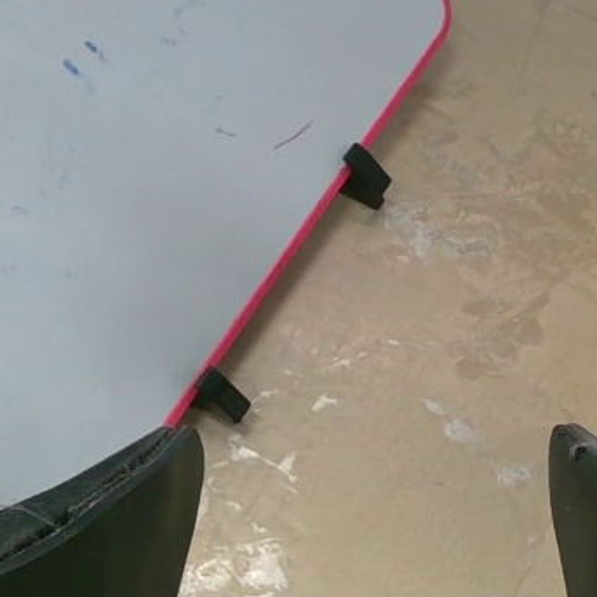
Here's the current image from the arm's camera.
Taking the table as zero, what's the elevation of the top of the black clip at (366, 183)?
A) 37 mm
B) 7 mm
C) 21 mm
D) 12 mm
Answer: A
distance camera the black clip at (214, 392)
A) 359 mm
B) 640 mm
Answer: A
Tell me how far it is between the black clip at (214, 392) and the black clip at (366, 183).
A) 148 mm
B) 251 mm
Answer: A
